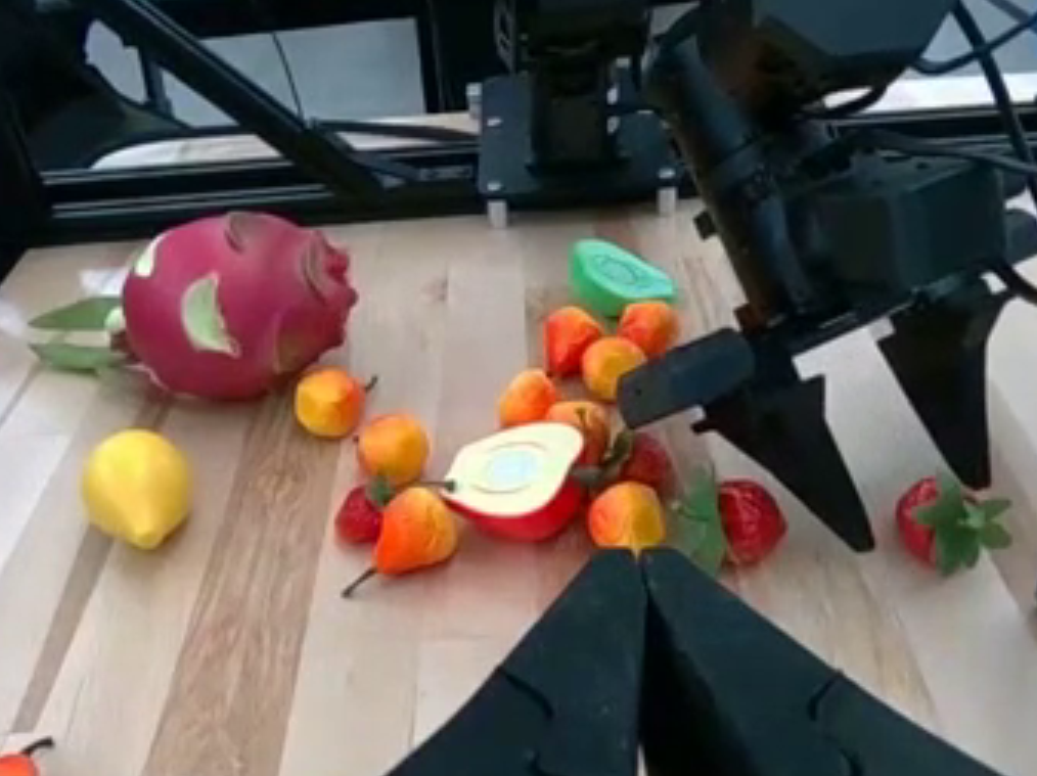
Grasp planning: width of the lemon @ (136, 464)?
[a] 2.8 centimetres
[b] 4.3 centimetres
b
